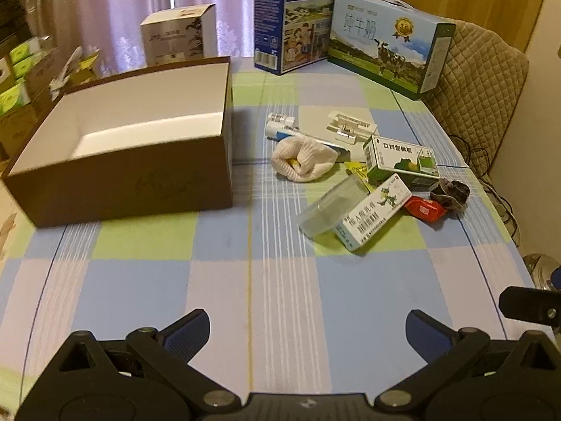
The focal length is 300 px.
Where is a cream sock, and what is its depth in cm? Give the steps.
Location: (304, 162)
Edges: (275, 147), (329, 171)
Size in the image = sqrt((329 - 275)^2 + (171 - 147)^2) = 59 px
True size ≈ 8.3 cm
Depth = focal length * true size / size in the image = 300 * 8.3 / 59 = 42.2 cm
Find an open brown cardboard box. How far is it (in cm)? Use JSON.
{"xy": [126, 184], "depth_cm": 30.8}
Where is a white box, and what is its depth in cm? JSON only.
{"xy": [179, 31], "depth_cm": 43.6}
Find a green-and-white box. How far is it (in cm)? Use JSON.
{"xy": [401, 160], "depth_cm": 39.3}
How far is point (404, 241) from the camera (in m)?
0.367
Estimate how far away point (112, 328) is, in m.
0.263
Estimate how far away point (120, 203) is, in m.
0.328
